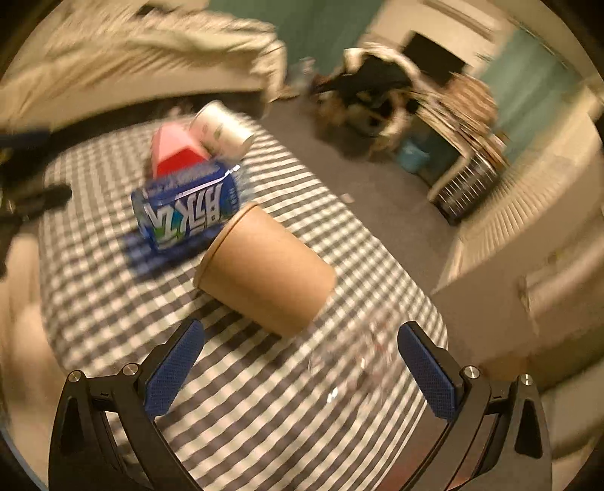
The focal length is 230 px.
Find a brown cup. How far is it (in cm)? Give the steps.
Position in the image: (264, 272)
Edge pixels: (217, 238), (317, 314)
Size in the image = √((317 - 217)² + (314 - 238)²) = 126 px
Actual size ≈ 8.6 cm
Distance = focal length · actual size / size in the image = 230 · 8.6 / 126 = 15.7 cm
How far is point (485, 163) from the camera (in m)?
1.42
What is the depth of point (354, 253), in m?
0.31
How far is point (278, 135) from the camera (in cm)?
147.7
